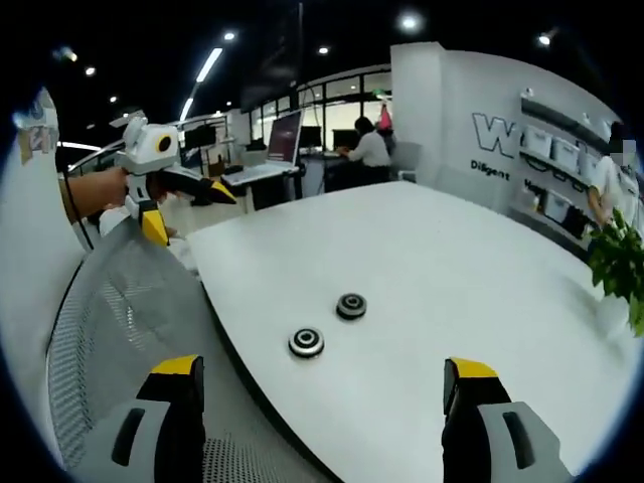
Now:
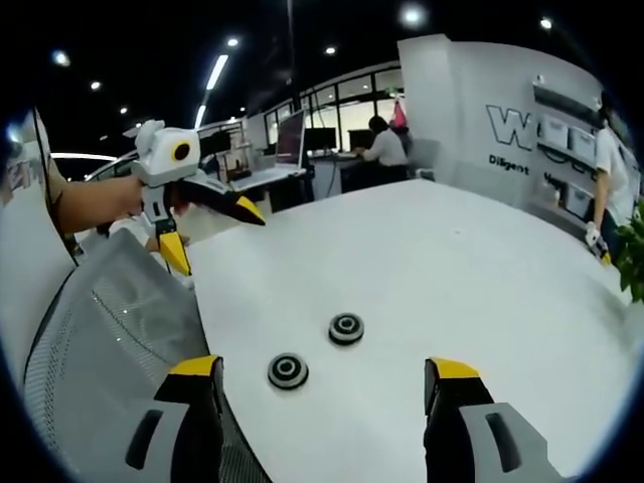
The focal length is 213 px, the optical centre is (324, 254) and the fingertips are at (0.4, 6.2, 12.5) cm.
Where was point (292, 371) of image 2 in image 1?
[311, 341]
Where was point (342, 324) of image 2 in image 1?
[349, 301]
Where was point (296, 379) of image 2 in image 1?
[315, 348]
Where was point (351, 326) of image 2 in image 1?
[356, 303]
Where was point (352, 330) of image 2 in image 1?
[357, 307]
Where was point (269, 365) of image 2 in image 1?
[289, 336]
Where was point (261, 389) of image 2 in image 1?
[282, 358]
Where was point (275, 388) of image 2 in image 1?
[295, 357]
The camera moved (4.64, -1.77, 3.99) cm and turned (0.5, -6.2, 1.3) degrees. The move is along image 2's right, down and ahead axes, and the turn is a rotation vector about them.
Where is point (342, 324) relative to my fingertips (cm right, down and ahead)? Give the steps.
Same point in image 1: (349, 301)
Lens distortion: small
Corrected for the turn = (349, 301) rotated by (-0.5, 6.2, -1.3) degrees = (374, 303)
Disparity in x = 374 - 342 = 32 px
Pixels from centre = 374 - 324 = 50 px
Depth = (focal length · move right - pixels from centre · move ahead) / disparity = (213 · 4.64 - 50 · 3.99) / 32 = (988.32 - 199.5) / 32 = 788.82 / 32 = 24.7 cm
Right of the camera ≈ 2.1 cm
Down from the camera ≈ 8.3 cm
Offset = (right, down, depth) - fingertips = (2.1, 8.3, 24.7) - (0.4, 6.2, 12.5) = (1.7, 2.1, 12.2) cm
Is that point where the fingertips would close? no
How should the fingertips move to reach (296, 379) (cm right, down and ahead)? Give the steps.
Same point in image 1: (315, 348)
Lens distortion: too large to triangulate
Depth by eye ≈ 18.8 cm
Right of the camera ≈ -2.8 cm
Down from the camera ≈ 12.6 cm
Offset = (right, down, depth) - fingertips = (-2.8, 12.6, 18.8) - (0.4, 6.2, 12.5) = (-3.2, 6.4, 6.3) cm
Is that point where the fingertips would close? no
